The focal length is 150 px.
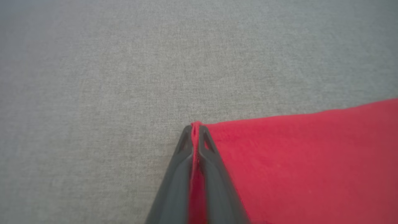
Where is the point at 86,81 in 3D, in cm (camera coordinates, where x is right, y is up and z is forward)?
(-9.1, 2.1, 12.1)

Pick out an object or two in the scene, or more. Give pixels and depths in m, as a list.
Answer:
- garment (311, 155): 0.090 m

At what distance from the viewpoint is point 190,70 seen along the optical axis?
124 millimetres

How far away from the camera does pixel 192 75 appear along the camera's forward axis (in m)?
0.121

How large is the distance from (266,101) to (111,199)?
116mm

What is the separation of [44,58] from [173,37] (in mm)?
123

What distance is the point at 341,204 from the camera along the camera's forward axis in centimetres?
7.9

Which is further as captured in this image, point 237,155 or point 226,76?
point 226,76

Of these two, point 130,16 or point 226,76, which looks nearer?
point 226,76

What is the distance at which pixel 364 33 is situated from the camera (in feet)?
0.484

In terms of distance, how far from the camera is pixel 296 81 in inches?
4.61

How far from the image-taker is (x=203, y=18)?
0.156m

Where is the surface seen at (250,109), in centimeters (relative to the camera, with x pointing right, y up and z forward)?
(3.6, -0.1, 10.7)

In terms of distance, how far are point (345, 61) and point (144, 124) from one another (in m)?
0.173

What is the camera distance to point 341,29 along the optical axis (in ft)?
0.492

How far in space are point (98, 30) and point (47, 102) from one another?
8.5 centimetres

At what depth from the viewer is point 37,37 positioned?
15.2 cm
